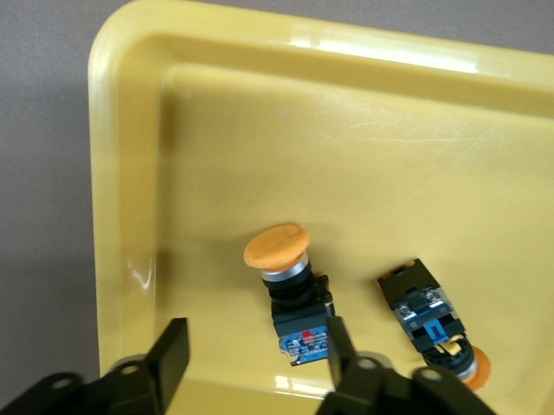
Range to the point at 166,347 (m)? roughly 0.127 m
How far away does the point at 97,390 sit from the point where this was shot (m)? roughly 0.107 m
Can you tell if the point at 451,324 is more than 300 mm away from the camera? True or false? false
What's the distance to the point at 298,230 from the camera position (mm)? roughly 190 mm
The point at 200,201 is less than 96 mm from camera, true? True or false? false
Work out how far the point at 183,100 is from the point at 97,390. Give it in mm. roughly 140 mm
